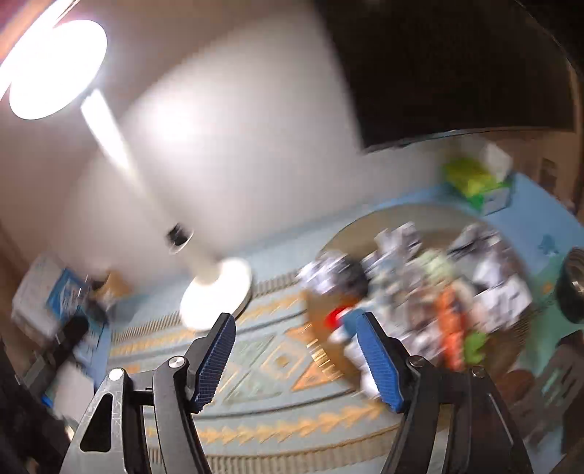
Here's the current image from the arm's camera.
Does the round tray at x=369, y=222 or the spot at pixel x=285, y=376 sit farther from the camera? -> the round tray at x=369, y=222
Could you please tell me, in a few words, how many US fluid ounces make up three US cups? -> 24 US fluid ounces
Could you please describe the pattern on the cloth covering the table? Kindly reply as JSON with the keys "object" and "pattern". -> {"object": "table cloth", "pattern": "stripes with zigzag and diamond shapes"}
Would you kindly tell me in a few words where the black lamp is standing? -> The lamp is white, and stands at the left.
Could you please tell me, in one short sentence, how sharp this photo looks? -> The photo looks rather soft and blurry, especially in the background.
